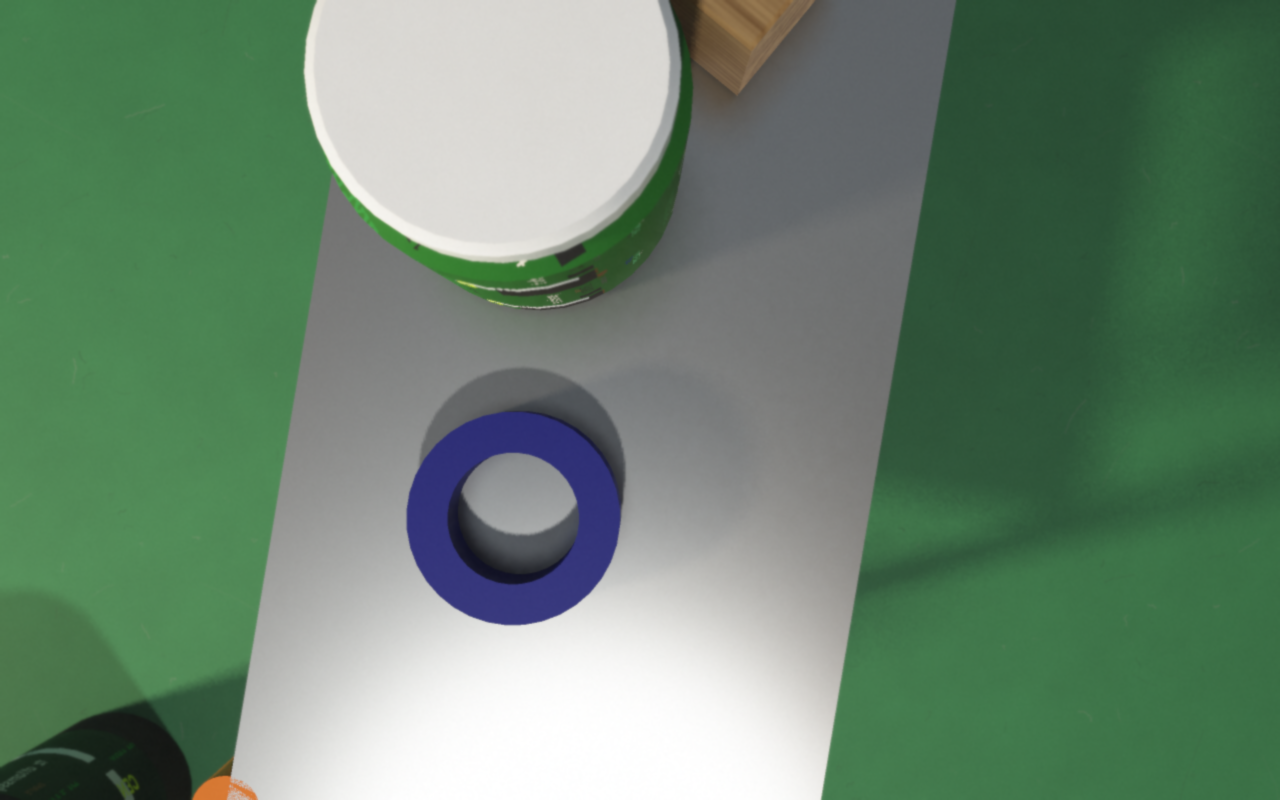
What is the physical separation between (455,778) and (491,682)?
0.026 meters

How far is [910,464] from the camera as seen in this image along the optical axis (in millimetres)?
771

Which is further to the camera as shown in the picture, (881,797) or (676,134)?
(881,797)

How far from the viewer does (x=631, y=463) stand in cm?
34.6

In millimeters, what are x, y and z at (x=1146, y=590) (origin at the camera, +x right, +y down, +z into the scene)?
(290, 109, 771)

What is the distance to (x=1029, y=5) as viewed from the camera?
2.526ft

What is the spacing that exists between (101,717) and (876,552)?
449 millimetres

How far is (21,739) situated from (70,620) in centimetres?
7.4

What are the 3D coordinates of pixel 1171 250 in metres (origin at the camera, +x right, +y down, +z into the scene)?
(0.304, -0.086, 0.771)

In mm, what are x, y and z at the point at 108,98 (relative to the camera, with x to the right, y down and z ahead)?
(-304, -173, 770)

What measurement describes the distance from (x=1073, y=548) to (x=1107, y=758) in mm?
122

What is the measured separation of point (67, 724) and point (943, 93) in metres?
0.619

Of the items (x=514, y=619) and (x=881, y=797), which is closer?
(x=514, y=619)

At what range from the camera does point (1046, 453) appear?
0.771 m

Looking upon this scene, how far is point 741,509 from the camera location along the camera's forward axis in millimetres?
346

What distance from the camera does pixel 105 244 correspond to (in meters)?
0.770

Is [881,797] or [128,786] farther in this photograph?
[881,797]

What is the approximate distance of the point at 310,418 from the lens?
346 mm

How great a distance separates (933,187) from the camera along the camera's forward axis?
2.528 feet

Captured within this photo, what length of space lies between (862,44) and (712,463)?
11.4cm

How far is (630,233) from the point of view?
0.254m

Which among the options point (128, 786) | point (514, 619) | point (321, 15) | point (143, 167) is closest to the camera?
point (321, 15)

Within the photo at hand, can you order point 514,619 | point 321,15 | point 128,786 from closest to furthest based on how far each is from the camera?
point 321,15, point 514,619, point 128,786
